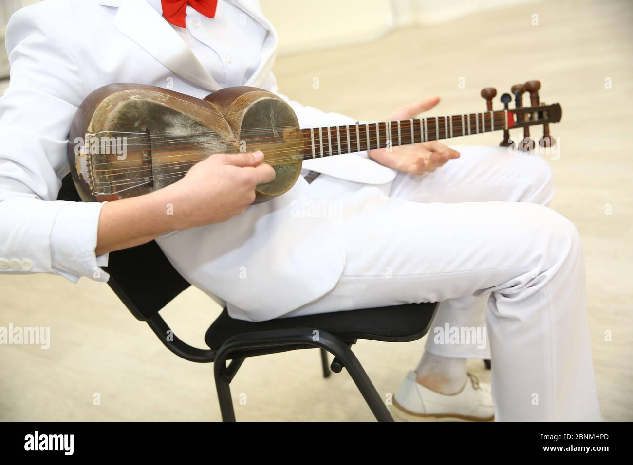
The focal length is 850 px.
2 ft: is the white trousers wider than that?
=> No
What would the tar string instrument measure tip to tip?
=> 2.6 ft
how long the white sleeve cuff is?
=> 0.4 ft
